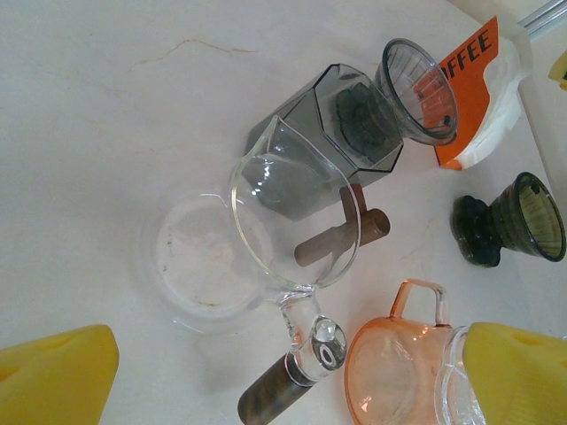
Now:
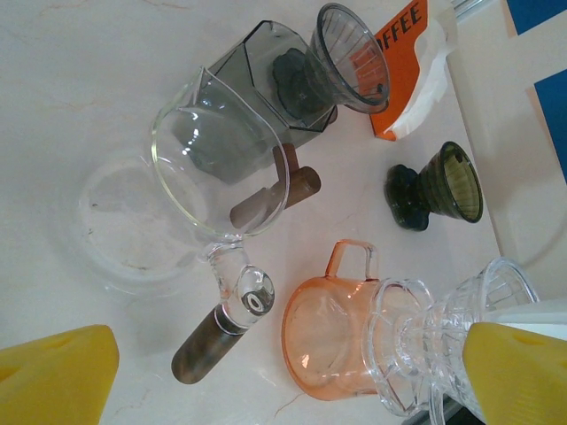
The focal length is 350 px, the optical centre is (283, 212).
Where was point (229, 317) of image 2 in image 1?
[301, 369]
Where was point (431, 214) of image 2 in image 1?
[502, 249]
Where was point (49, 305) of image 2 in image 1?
[127, 339]
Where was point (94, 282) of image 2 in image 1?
[167, 317]
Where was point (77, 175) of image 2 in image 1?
[155, 215]
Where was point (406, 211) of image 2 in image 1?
[474, 245]
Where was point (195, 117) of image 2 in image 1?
[266, 162]
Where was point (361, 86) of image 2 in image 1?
[426, 118]
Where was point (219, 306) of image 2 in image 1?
[290, 355]
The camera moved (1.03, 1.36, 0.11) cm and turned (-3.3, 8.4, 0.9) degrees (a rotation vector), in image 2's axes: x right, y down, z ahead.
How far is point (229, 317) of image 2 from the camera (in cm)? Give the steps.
Match in image 1: (301, 369)
Lens distortion: small
Without the rotation = (301, 369) rotated by (3.3, -8.4, -0.9) degrees = (252, 346)
Disparity in y = 346 - 317 = 29 px
Pixels from centre = 346 - 212 = 134 px
Depth = (focal length * move down - pixels from centre * move ahead) / disparity = (350 * 1.36 - 134 * 0.11) / 29 = (476 - 14.74) / 29 = 461.26 / 29 = 15.9 cm
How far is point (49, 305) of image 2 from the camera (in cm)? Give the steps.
Match in image 1: (127, 339)
Lens distortion: small
Without the rotation = (127, 339) rotated by (3.3, -8.4, -0.9) degrees = (67, 329)
Disparity in y = 329 - 305 = 24 px
Pixels from centre = 329 - 212 = 117 px
Depth = (focal length * move down - pixels from centre * move ahead) / disparity = (350 * 1.36 - 117 * 0.11) / 24 = (476 - 12.87) / 24 = 463.13 / 24 = 19.3 cm
